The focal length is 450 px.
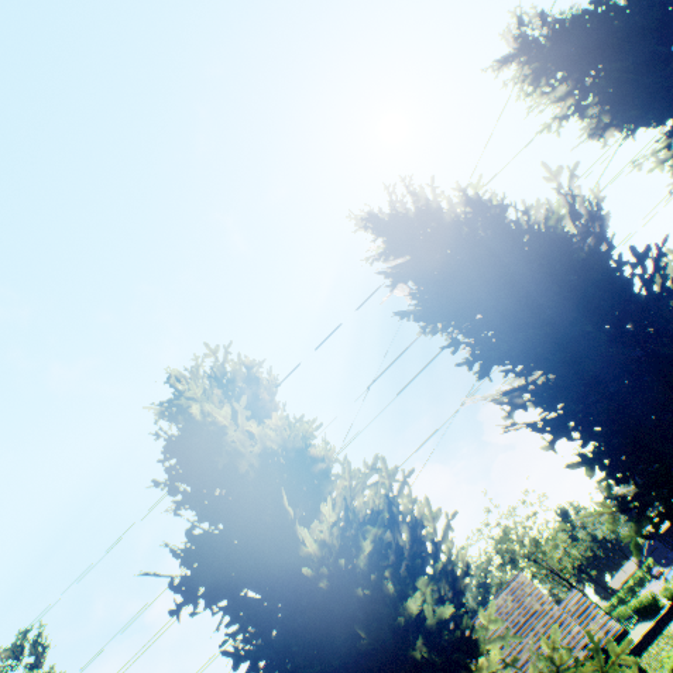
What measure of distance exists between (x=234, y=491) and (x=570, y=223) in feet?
24.2

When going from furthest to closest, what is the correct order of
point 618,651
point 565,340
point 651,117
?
point 651,117
point 565,340
point 618,651

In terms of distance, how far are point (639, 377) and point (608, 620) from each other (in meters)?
21.4

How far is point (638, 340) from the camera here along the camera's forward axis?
6602mm

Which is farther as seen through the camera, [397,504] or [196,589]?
[196,589]

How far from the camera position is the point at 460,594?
21.0 ft

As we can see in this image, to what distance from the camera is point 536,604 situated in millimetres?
24778

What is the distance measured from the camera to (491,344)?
23.6 ft

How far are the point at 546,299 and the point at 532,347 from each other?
73cm

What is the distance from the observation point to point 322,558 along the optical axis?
6193 millimetres

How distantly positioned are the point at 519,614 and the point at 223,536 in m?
24.5

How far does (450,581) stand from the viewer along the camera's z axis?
19.0 ft

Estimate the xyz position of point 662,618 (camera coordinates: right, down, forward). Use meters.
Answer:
(28.78, 25.14, 43.39)

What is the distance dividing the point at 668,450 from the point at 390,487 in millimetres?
3317

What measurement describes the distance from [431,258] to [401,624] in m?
5.50

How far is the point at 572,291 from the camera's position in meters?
6.51

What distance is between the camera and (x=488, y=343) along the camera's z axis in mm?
7213

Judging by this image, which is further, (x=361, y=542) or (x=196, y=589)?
(x=196, y=589)

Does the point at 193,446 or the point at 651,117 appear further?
the point at 651,117

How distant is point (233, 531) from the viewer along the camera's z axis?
6709mm

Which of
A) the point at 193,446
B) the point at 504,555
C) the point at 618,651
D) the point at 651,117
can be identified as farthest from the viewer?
the point at 504,555

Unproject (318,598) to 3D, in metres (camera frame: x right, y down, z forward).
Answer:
(-0.25, 3.17, 5.55)

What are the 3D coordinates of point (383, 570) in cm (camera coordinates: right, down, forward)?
(55, 296, 585)
